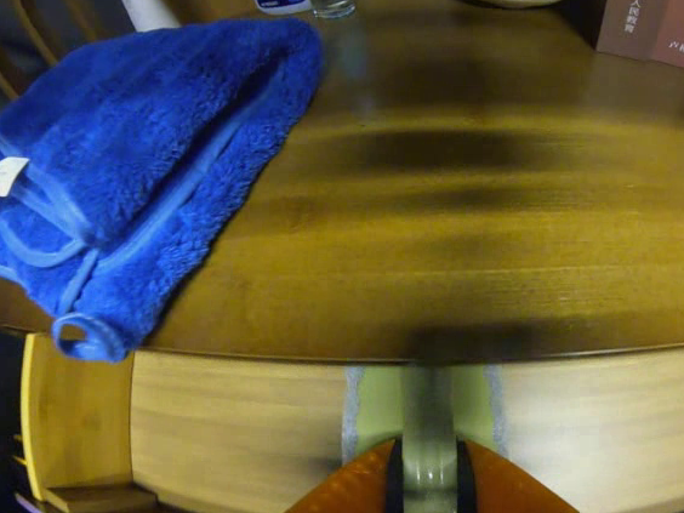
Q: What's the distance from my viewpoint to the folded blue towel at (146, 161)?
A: 13.0 cm
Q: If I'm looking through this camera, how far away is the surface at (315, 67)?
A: 18.4 cm
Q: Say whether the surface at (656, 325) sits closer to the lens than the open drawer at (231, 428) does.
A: Yes
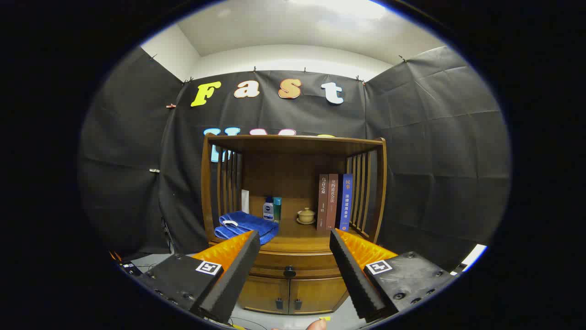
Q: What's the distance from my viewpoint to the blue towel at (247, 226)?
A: 45.7 cm
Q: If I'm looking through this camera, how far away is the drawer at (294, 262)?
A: 37.6 cm
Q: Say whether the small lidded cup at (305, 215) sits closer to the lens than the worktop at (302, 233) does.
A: No
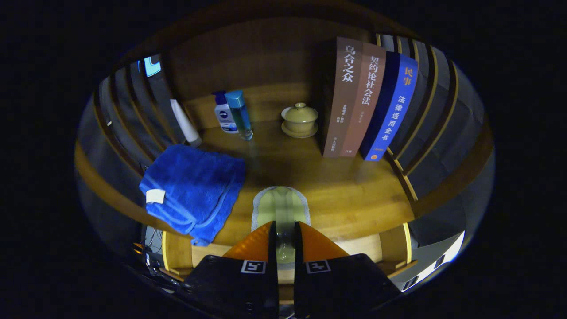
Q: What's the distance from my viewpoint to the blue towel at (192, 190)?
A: 18.9 cm
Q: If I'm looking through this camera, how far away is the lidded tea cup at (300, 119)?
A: 29.2 cm
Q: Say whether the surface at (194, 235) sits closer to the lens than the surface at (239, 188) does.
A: Yes
